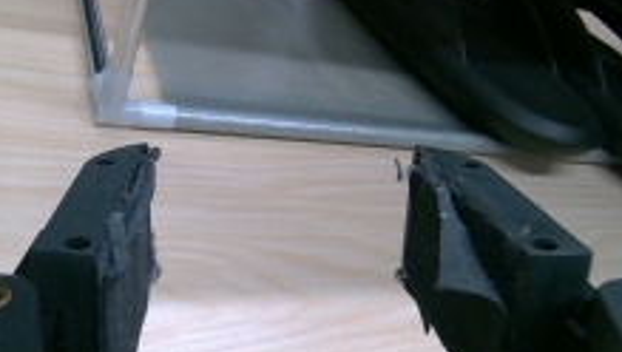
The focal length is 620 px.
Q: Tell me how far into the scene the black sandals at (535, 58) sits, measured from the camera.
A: 16.6 inches
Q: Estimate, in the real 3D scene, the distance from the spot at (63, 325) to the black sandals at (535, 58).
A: 15.8 inches
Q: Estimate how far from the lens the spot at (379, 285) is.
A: 9.9 inches
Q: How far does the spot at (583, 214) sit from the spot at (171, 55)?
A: 9.5 inches
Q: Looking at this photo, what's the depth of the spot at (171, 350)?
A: 7.6 inches
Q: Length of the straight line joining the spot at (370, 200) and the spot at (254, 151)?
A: 2.3 inches
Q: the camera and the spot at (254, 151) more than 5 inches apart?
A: yes
